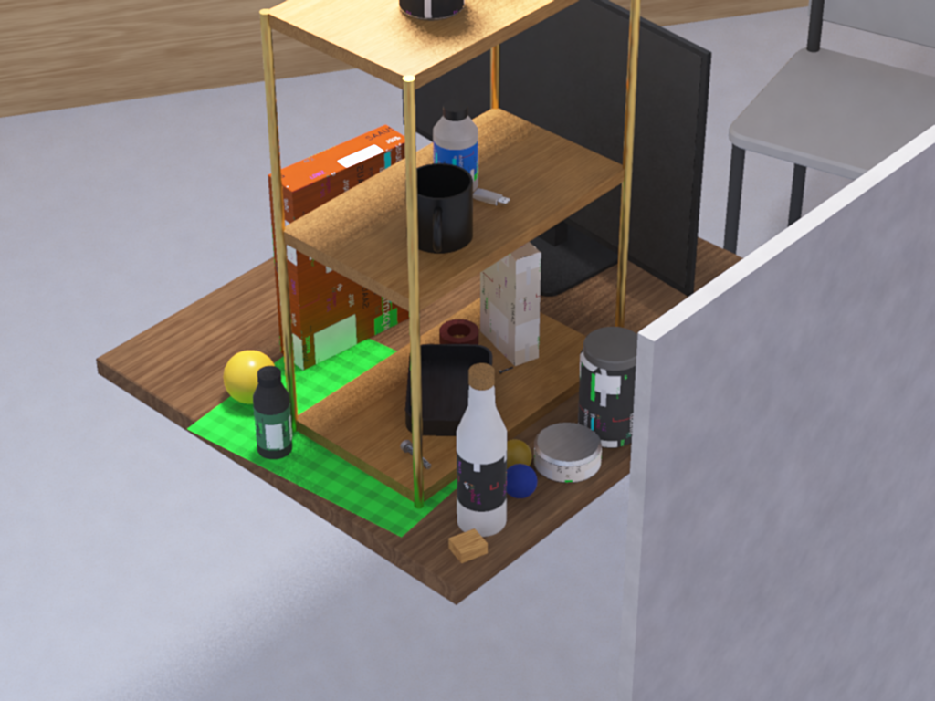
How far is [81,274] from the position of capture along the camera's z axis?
4.561 meters

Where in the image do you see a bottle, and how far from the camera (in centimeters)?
(272, 414), 260.8 centimeters

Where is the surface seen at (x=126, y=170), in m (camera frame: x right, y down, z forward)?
(-0.800, -0.423, 4.899)

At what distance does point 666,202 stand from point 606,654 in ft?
3.728

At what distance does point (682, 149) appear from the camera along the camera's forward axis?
2692 millimetres

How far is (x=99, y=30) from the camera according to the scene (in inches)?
197.89

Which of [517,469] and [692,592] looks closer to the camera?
[692,592]

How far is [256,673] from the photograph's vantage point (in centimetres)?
360.4

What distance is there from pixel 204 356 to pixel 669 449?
90.6cm

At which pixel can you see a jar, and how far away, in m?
(608, 384), 2.600 m

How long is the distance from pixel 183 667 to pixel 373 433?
1112 millimetres

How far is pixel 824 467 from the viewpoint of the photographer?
243.5cm

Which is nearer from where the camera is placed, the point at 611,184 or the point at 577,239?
the point at 611,184

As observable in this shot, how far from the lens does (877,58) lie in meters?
5.307

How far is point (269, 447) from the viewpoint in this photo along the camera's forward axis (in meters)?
2.641

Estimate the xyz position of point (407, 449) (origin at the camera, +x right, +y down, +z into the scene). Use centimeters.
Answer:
(-7.5, 12.5, 262.5)

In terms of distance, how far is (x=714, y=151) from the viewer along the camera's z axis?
16.253 ft

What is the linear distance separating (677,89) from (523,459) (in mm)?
509

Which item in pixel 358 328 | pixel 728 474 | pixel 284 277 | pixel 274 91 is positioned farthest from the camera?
pixel 358 328
